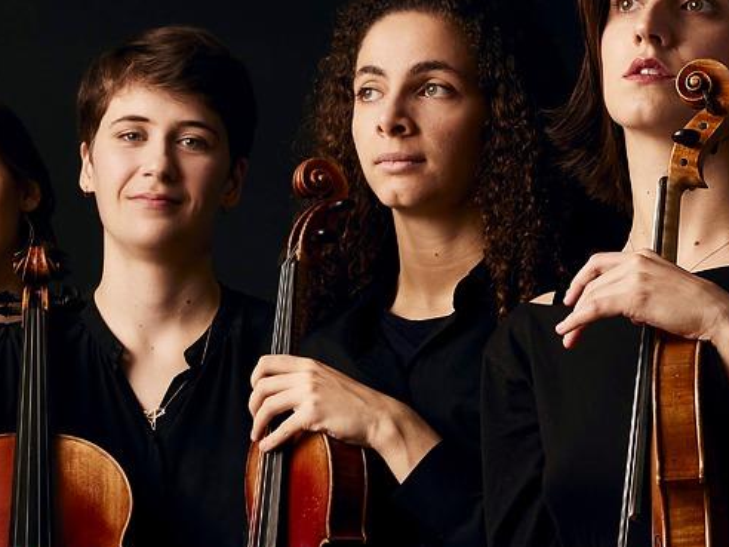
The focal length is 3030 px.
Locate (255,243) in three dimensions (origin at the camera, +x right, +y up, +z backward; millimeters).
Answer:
(-194, 53, -5386)

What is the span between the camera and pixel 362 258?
4022mm

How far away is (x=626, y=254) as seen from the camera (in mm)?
2992

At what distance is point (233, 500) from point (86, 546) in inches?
9.0

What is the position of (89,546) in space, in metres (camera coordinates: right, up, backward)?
(-0.34, -0.34, -3.78)

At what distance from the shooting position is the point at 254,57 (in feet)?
18.2

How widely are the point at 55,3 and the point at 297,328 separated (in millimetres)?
2028

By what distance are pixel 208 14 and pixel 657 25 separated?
2.51 metres

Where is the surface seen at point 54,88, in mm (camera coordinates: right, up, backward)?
(-572, 341, -5577)

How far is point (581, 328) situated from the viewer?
303 cm

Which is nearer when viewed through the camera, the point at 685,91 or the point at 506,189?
the point at 685,91

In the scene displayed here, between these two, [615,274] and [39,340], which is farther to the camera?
[39,340]

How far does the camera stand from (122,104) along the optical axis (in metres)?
4.19

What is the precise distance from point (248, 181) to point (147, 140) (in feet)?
4.26

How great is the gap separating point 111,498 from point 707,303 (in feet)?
3.75

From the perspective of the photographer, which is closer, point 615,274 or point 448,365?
point 615,274

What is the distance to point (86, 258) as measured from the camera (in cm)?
538

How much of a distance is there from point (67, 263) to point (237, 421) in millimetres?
1187

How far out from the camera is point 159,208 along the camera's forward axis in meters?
4.07

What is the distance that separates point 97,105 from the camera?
4262mm

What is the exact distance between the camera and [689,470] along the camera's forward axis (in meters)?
2.81
